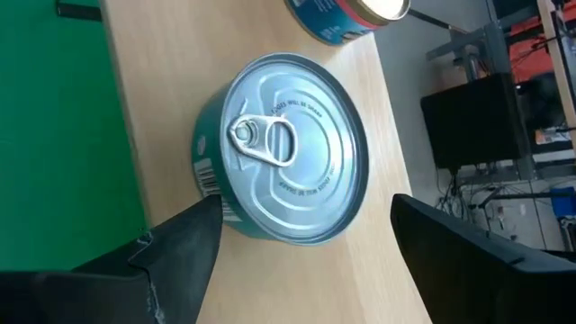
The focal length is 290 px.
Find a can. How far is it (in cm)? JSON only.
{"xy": [281, 147], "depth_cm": 12.3}
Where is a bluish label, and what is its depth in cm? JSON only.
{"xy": [320, 13], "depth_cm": 17.3}
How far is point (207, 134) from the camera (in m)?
0.115
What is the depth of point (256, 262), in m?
0.142
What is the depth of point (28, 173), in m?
0.207
